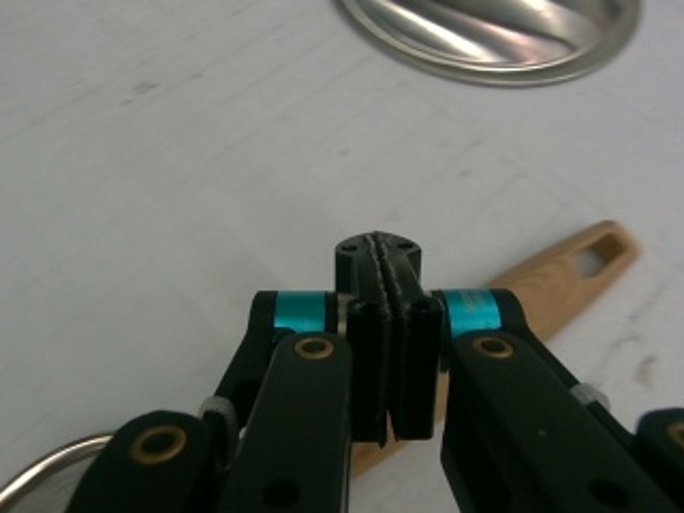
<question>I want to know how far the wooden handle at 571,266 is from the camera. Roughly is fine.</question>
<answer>Around 0.15 m.</answer>
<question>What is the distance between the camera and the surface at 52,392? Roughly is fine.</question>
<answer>Around 0.13 m.</answer>
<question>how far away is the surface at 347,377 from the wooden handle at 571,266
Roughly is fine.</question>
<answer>Around 0.11 m.</answer>
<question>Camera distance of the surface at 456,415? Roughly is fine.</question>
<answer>Around 0.07 m.</answer>
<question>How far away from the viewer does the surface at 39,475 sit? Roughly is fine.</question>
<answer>Around 0.12 m.</answer>
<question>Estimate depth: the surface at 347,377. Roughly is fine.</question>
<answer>Around 0.06 m.</answer>
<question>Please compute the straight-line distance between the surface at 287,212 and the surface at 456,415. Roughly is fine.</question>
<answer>Around 0.10 m.</answer>
